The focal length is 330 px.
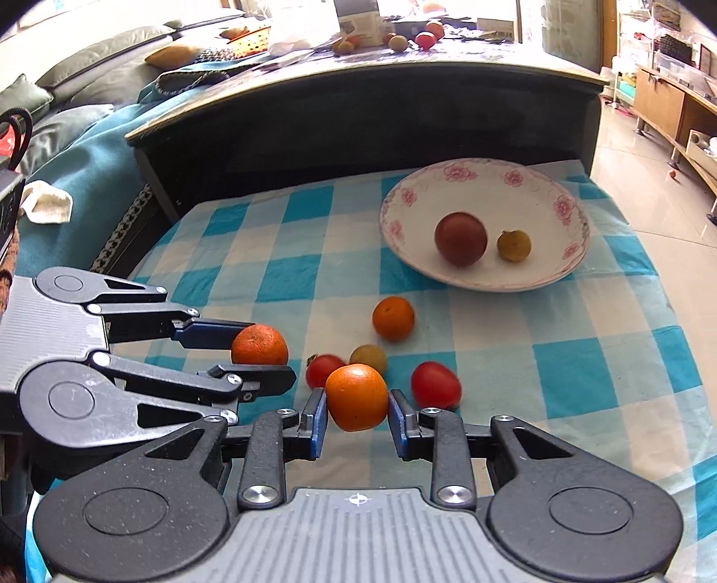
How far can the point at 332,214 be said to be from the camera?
0.35m

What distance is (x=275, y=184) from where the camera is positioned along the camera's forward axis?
0.41m

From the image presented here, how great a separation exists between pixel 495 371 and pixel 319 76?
331mm

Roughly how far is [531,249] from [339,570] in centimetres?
27.9

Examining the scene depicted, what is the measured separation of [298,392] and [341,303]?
0.08 m

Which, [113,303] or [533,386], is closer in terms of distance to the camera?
[113,303]

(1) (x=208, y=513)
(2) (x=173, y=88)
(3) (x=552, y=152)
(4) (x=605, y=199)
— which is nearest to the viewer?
(1) (x=208, y=513)

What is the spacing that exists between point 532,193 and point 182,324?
0.32m

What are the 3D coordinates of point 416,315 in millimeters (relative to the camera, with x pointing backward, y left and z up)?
(-250, -42, 0)

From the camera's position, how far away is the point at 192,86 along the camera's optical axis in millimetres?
582

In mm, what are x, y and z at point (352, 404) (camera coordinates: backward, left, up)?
(-133, 4, -36)

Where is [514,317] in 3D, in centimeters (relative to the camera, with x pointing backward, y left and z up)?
(-23.0, -11.5, -0.1)

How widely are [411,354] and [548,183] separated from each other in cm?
21.8

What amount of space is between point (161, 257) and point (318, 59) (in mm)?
394

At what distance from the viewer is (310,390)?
0.23 m

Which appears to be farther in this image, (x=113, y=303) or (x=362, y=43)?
(x=362, y=43)

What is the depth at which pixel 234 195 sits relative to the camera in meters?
0.44

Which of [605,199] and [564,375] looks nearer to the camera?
[564,375]

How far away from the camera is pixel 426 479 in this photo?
17.6cm

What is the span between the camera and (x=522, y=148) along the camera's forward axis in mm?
314

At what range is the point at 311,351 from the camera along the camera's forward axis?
0.818 ft

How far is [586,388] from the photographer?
0.18 meters

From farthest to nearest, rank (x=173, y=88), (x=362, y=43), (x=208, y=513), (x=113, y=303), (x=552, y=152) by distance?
(x=173, y=88), (x=362, y=43), (x=552, y=152), (x=113, y=303), (x=208, y=513)
